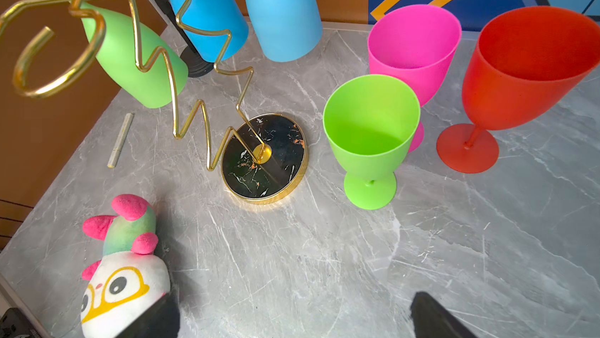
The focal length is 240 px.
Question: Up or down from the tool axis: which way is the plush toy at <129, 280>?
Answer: down

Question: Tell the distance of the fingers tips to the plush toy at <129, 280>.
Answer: 331 mm

